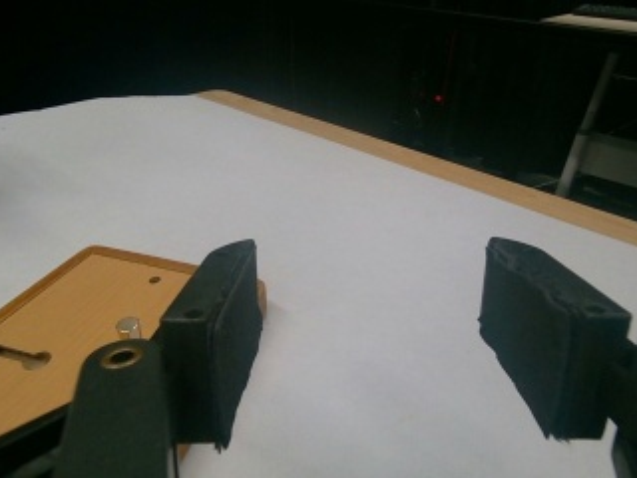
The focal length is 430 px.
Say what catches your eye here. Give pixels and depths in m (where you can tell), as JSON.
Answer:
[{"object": "board", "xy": [42, 339], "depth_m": 0.207}, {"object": "small metal stud", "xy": [128, 325]}]

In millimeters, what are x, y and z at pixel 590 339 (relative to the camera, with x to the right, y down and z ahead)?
(42, 16, 66)

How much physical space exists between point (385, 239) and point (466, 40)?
168.5cm

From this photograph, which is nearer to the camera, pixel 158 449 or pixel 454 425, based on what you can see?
pixel 158 449

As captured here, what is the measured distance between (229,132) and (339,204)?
209mm

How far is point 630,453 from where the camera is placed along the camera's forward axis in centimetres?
6.1

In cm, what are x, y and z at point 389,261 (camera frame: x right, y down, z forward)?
(5.1, 1.6, 30.7)

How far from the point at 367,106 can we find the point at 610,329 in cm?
164.5

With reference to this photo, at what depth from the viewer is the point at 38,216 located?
338mm

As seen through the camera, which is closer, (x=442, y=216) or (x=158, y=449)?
(x=158, y=449)

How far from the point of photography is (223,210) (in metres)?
0.359

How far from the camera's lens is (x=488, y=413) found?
205mm

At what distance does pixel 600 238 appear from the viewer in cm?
34.8

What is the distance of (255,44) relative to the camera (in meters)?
1.445

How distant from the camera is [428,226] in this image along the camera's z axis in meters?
0.353

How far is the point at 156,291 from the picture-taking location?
0.781 feet

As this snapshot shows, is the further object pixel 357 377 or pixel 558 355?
pixel 357 377

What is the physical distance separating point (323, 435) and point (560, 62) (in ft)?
6.628
